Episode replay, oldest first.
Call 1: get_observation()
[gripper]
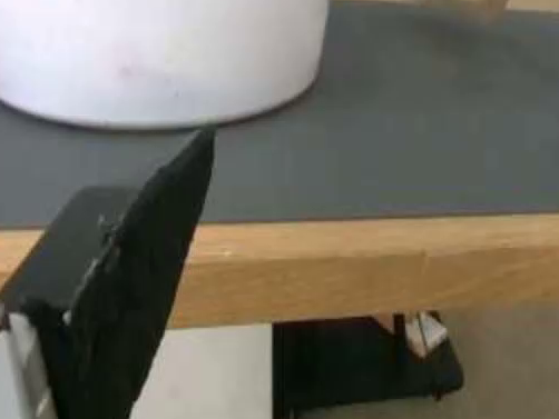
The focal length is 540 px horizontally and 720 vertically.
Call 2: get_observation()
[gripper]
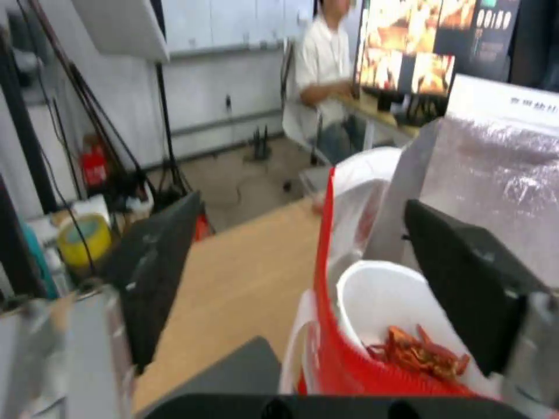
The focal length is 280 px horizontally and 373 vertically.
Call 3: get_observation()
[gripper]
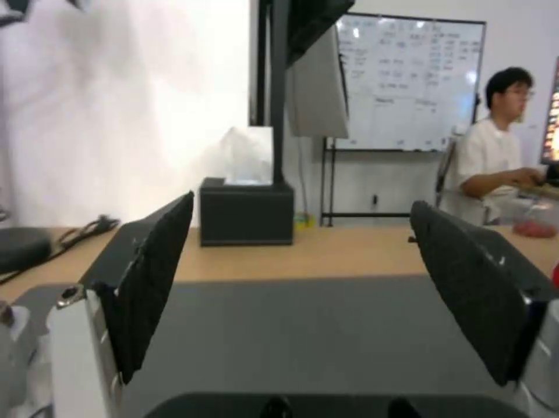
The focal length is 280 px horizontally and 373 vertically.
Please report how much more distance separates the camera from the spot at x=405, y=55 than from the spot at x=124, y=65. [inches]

83.0

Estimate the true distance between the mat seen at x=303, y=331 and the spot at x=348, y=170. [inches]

111.2

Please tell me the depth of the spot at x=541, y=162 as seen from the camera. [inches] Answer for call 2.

11.5

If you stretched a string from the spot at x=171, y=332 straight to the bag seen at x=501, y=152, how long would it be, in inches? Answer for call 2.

20.2

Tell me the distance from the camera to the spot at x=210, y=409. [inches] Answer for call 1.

43.6

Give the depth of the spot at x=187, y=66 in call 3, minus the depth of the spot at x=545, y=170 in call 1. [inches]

15.2

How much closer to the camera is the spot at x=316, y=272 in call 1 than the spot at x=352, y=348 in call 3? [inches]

4.7

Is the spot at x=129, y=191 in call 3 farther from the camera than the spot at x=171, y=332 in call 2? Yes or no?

Yes.

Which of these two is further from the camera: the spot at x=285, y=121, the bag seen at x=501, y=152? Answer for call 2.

spot at x=285, y=121

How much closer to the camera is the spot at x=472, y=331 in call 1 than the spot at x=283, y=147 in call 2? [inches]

74.1

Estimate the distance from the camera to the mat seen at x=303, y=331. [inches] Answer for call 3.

14.5

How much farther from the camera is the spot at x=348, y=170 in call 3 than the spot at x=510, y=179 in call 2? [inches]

108.5

